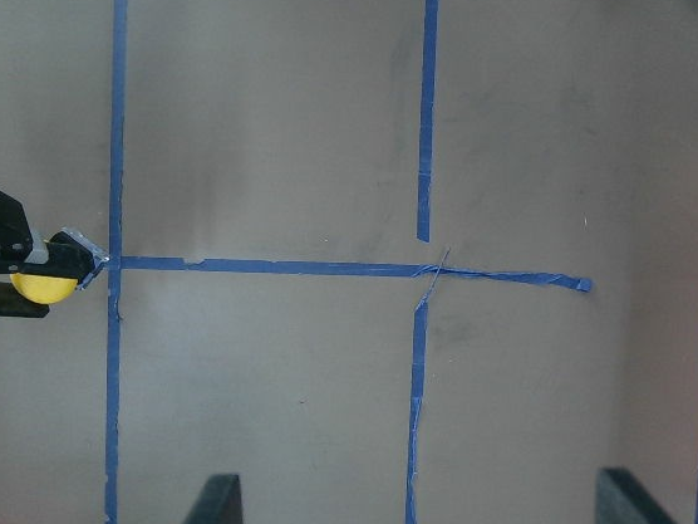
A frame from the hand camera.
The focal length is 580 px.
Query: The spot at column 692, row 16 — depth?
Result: Approximately 445mm
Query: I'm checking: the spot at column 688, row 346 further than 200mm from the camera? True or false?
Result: True
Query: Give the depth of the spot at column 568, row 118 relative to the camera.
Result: Approximately 449mm
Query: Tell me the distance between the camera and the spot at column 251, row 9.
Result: Approximately 458mm
